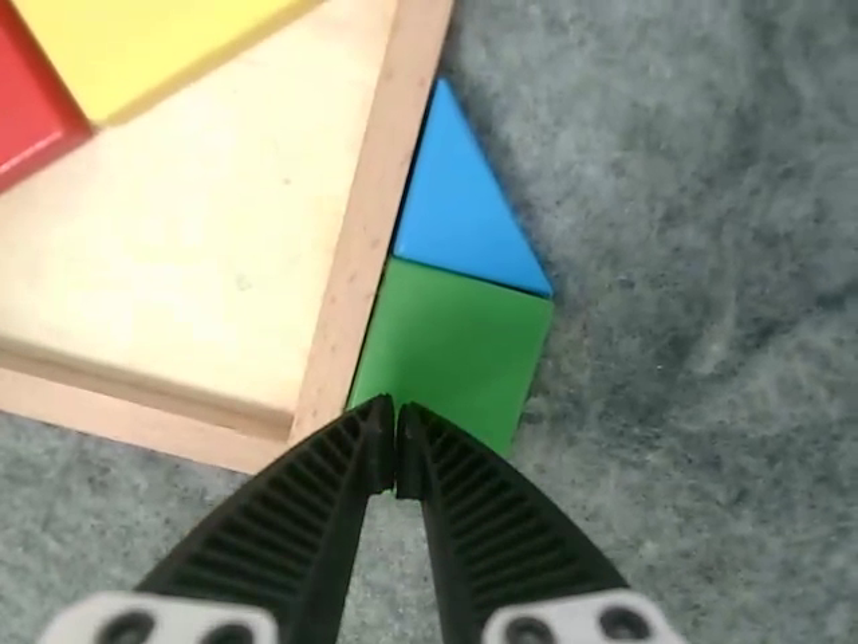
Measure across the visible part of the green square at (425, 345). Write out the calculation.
True span ≈ 3.6 cm
Edge pixels: (368, 327), (531, 378)
Apparent span = √((531 − 368)² + (378 − 327)²) = 171 px
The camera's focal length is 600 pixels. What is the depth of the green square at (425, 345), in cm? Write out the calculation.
Distance from the camera = focal length × true span / apparent span = 600 × 3.6 / 171 = 12.6 cm
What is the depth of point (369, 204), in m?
0.118
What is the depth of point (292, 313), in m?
0.131
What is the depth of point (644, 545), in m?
0.145
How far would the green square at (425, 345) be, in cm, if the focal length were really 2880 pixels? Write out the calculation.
Distance from the camera = focal length × true span / apparent span = 2880 × 3.6 / 171 = 60.6 cm
